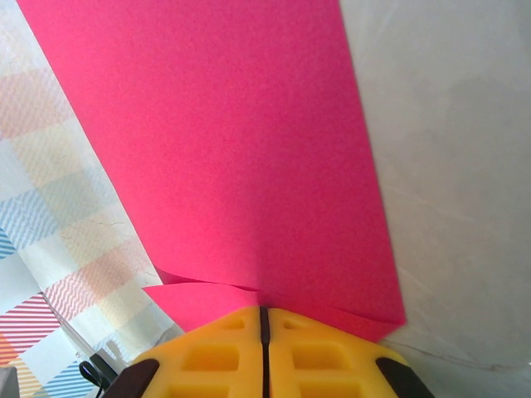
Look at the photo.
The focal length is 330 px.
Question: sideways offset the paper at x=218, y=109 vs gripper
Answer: Best guess: 1.0 cm left.

